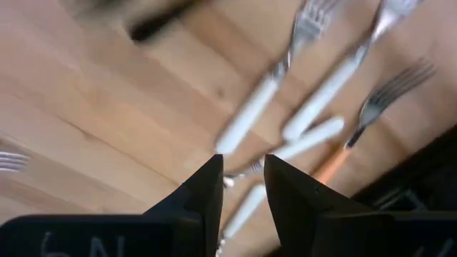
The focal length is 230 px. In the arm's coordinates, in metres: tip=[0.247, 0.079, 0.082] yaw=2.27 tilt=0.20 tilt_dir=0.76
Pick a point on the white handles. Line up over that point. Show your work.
White handles: at (251, 113)
Where the gripper would land: (238, 88)
Gap right in the image ≈ 0.011 m
Gap up in the image ≈ -0.021 m
Image right, in the arm's axes = (cos(yaw), sin(yaw)) = (cos(2.27), sin(2.27)) = (-0.644, 0.765)
Image up, in the arm's axes = (-sin(yaw), cos(yaw)) = (-0.765, -0.644)
Move = gap right × image right + gap up × image up = 0.011 × (-0.644, 0.765) + (-0.021) × (-0.765, -0.644) = (0.009, 0.022) m
Goal = tip + move = (0.247, 0.079) + (0.009, 0.022) = (0.256, 0.101) m
Distance to move = √(0.009² + 0.022²) = 0.024 m
Lined up to begin with (within 0.02 m)? 0.024 ≥ 0.02, so no
